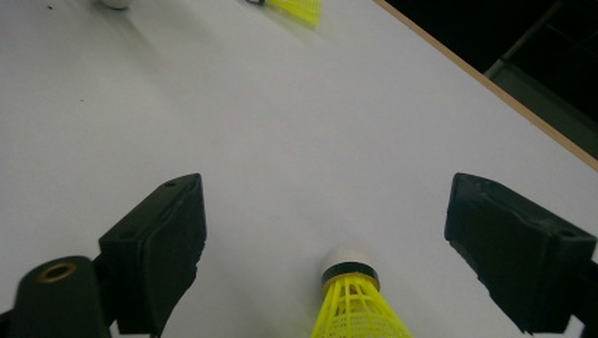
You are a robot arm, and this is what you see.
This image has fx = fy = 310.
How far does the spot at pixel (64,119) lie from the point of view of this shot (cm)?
about 16.1 cm

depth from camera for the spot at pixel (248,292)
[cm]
about 14.0 cm

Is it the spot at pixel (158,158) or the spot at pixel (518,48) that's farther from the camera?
the spot at pixel (518,48)

